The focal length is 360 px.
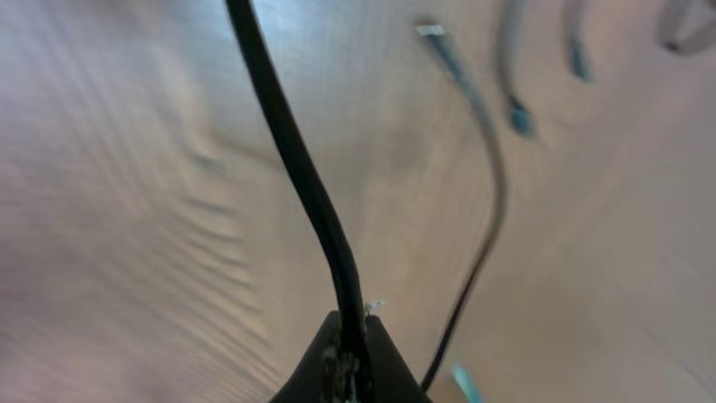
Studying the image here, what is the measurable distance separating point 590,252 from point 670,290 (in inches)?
4.73

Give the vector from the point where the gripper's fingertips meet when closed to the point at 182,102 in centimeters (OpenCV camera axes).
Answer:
(-7.6, -7.7, 6.2)

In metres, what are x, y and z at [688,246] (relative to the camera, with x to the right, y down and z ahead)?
(0.446, 0.060, 0.488)

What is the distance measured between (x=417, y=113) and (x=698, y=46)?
1.047 feet

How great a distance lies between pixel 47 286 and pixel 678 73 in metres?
0.55

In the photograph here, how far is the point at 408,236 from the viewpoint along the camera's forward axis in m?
0.35

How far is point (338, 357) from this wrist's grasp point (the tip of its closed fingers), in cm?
2.5

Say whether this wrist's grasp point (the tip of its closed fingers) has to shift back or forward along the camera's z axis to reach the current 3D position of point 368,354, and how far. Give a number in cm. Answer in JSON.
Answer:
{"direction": "back", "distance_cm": 2.5}

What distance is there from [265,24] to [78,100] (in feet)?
0.26

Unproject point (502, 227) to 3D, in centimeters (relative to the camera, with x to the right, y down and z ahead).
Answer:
(17.5, 3.1, 44.3)

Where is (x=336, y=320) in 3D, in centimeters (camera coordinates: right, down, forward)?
(-0.5, 2.8, 8.6)

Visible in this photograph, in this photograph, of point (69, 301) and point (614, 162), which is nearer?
point (69, 301)

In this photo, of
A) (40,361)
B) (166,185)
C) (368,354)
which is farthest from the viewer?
(40,361)

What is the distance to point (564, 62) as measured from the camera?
263 millimetres

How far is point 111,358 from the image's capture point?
267 mm

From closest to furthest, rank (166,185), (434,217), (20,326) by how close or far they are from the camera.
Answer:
(166,185)
(20,326)
(434,217)

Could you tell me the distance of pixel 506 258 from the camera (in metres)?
0.54

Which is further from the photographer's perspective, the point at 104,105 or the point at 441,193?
the point at 441,193

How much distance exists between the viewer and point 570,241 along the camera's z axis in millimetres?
643

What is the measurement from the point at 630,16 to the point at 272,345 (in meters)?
0.42

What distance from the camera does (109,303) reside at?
0.23 metres

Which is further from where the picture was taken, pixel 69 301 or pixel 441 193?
pixel 441 193

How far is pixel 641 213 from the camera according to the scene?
1.733 feet

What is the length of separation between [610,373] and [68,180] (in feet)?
2.77

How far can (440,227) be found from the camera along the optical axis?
363 mm

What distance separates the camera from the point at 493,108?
0.863ft

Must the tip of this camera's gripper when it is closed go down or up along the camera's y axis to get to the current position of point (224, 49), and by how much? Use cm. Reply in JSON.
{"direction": "up", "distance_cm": 9.7}
